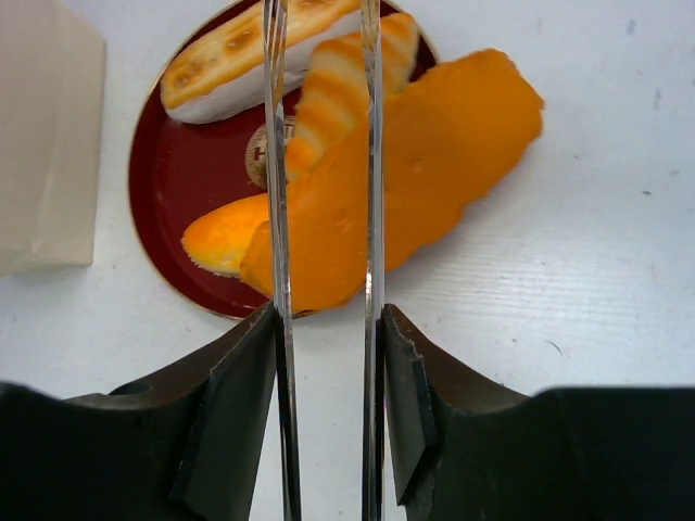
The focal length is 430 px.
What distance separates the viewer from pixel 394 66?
0.288 meters

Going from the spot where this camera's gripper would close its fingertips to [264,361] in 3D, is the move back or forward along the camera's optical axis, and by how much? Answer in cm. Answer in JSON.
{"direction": "back", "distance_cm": 2.7}

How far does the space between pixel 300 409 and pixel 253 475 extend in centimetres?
23.7

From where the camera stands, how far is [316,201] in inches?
10.53

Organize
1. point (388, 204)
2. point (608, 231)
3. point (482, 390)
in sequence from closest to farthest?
point (482, 390)
point (388, 204)
point (608, 231)

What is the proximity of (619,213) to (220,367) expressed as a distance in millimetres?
299

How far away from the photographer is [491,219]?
31.6 centimetres

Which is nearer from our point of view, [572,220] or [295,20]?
[572,220]

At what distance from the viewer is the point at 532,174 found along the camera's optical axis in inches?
12.29

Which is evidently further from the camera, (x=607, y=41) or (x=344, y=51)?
(x=607, y=41)

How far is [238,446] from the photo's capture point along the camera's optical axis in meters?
0.095

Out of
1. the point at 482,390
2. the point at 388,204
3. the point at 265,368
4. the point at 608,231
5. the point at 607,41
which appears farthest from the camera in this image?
the point at 607,41

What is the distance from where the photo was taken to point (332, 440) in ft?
1.079

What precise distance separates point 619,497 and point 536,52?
0.371m

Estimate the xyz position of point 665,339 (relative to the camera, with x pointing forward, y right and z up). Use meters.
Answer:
(0.270, 0.204, -0.047)

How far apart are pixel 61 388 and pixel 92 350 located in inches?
2.08

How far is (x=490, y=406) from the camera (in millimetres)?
66

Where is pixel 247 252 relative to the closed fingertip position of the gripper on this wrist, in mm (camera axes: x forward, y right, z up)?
(133, -60, 26)

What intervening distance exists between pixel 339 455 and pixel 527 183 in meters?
0.249

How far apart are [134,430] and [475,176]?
0.255 m

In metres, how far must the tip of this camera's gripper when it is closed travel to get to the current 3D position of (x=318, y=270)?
0.128

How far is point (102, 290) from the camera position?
42.5 centimetres

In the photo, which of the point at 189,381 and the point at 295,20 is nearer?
the point at 189,381

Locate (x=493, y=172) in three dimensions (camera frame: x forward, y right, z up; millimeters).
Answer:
(269, 92, 60)

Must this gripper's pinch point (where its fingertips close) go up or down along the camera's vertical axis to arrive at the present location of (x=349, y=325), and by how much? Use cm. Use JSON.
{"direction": "down", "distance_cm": 3.0}

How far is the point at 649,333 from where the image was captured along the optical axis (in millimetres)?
274

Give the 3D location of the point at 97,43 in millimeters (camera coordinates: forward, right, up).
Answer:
(462, -276, 245)
